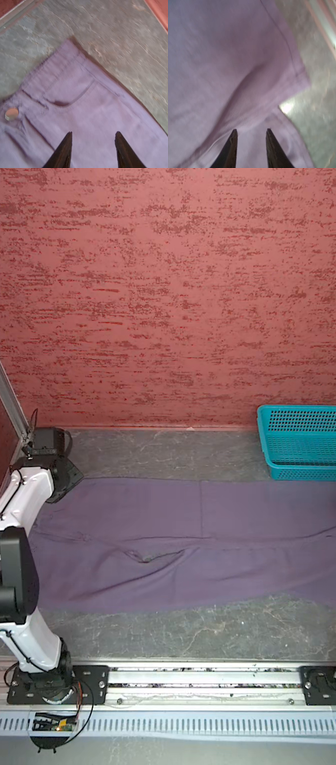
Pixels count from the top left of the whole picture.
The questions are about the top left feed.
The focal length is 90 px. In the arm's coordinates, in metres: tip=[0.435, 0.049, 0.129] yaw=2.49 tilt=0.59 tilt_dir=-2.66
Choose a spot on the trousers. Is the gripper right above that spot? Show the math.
Trousers: at (91, 110)
Spot straight below the gripper: (79, 111)
Error right in the image ≈ 0.026 m
Error up in the image ≈ -0.001 m
Image right, in the arm's axes = (cos(yaw), sin(yaw)) = (cos(2.49), sin(2.49)) = (-0.795, 0.606)
Image up, in the arm's axes = (-sin(yaw), cos(yaw)) = (-0.606, -0.795)
Move = error right * image right + error up * image up = 0.026 * (-0.795, 0.606) + (-0.001) * (-0.606, -0.795) = (-0.020, 0.017) m
New position = tip + move = (0.435, 0.049) + (-0.020, 0.017) = (0.415, 0.066) m
Distance to move = sqrt((-0.020)^2 + 0.017^2) = 0.026 m
Lined up (within 0.02 m)? 0.026 >= 0.02, so no
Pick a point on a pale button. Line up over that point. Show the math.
Pale button: at (11, 113)
Spot straight below the gripper: (79, 111)
Error right in the image ≈ -0.125 m
Error up in the image ≈ 0.002 m
Image right, in the arm's axes = (cos(yaw), sin(yaw)) = (cos(2.49), sin(2.49)) = (-0.795, 0.606)
Image up, in the arm's axes = (-sin(yaw), cos(yaw)) = (-0.606, -0.795)
Move = error right * image right + error up * image up = -0.125 * (-0.795, 0.606) + 0.002 * (-0.606, -0.795) = (0.098, -0.077) m
New position = tip + move = (0.435, 0.049) + (0.098, -0.077) = (0.533, -0.028) m
Distance to move = sqrt(0.098^2 + (-0.077)^2) = 0.125 m
Already lined up (within 0.02 m)? 0.125 >= 0.02, so no
